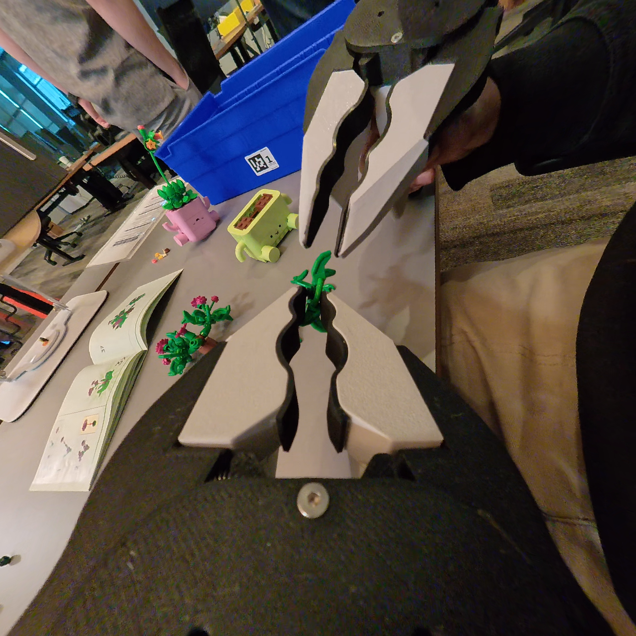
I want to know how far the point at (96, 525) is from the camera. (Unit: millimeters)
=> 50 millimeters, roughly.
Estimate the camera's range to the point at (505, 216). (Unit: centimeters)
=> Looks like 98 centimeters.
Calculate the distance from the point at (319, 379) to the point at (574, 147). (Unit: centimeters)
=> ~25 centimeters
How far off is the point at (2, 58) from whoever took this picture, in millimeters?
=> Roughly 4318 millimeters.
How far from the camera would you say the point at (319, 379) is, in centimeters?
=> Approximately 19 centimeters.
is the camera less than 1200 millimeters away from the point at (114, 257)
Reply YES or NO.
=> YES
